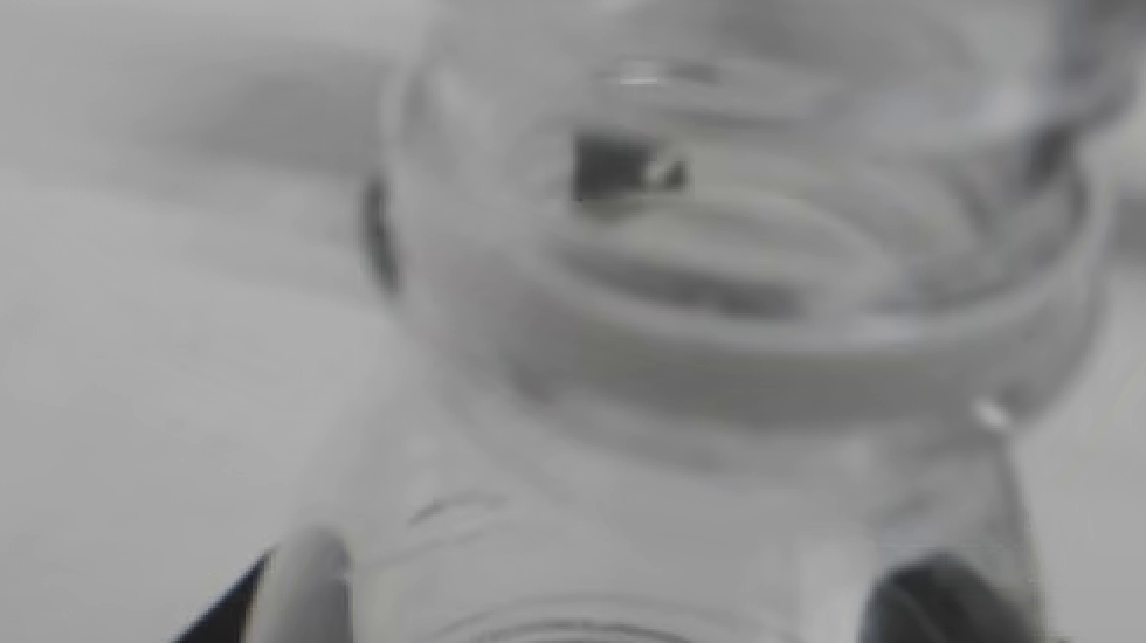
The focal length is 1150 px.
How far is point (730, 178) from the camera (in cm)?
36.1
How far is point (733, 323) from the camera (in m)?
0.301
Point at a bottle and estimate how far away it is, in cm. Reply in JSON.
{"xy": [658, 585], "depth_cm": 22.7}
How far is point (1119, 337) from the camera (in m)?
0.309
